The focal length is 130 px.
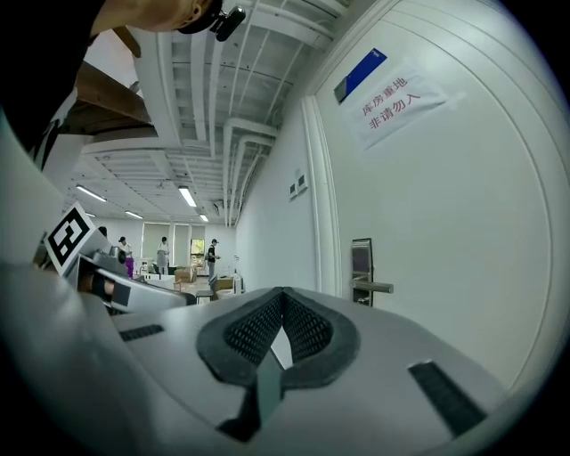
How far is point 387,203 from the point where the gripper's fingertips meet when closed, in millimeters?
368

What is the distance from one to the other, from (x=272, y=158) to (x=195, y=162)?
147.0 cm

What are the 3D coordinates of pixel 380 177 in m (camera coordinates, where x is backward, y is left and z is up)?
(-0.331, -0.276, 0.133)

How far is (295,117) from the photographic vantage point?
86.1 centimetres

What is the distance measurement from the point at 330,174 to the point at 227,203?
286.8 centimetres

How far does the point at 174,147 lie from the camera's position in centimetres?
126.7

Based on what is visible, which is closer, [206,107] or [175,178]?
[206,107]

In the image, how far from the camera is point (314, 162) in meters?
0.601

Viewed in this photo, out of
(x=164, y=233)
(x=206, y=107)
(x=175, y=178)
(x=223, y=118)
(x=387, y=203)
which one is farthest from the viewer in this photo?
(x=164, y=233)

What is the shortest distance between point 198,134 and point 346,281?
174.6cm

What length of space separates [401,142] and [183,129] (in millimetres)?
2034

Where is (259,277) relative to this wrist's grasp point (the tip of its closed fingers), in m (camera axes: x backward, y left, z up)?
(-1.392, 0.292, -0.577)

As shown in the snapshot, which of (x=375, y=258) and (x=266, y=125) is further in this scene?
(x=266, y=125)

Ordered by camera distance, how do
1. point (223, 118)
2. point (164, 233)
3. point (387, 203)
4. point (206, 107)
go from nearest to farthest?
point (387, 203) < point (206, 107) < point (223, 118) < point (164, 233)

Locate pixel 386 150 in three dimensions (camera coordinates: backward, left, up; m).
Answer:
(-0.304, -0.291, 0.208)

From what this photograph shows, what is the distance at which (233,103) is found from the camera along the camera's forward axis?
950 mm

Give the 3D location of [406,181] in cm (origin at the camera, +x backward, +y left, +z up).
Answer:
(-26.2, -30.4, 10.6)

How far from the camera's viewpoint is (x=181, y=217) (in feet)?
11.028

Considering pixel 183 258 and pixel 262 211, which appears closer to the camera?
pixel 262 211

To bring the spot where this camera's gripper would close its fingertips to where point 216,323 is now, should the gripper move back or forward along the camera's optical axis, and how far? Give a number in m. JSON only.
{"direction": "back", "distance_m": 0.057}

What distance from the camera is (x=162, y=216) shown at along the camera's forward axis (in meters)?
3.094

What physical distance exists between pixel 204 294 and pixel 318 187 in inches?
118.64

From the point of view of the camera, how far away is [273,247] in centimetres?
113.1

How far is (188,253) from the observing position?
12.172 feet

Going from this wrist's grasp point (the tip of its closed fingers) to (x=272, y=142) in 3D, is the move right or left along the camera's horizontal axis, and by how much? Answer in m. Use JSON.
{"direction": "left", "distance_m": 0.134}

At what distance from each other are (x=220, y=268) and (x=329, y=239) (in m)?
3.798

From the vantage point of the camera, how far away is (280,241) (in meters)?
1.009
